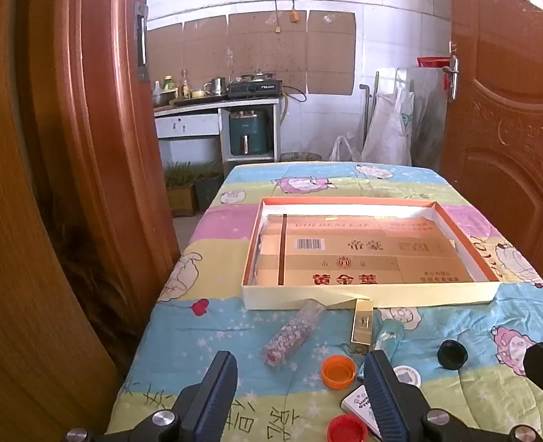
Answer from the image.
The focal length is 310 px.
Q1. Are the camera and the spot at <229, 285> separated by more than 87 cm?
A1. No

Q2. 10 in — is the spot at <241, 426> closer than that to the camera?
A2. Yes

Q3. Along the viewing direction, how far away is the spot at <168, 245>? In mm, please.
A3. 392 mm

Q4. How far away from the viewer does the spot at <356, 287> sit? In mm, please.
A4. 296 mm

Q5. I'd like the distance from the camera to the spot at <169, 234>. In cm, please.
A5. 40.2 cm

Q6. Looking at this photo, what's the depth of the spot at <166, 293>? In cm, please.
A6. 34.7 cm

